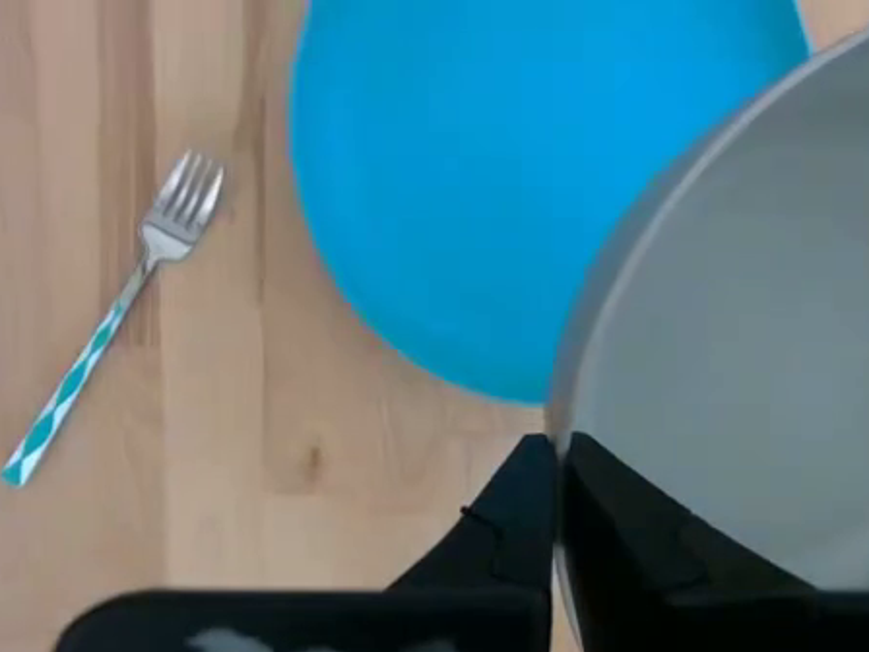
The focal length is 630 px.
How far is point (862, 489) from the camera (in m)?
0.163
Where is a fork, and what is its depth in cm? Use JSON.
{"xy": [183, 210], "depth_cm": 27.5}
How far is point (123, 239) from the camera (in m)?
0.276
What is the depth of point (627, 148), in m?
0.311
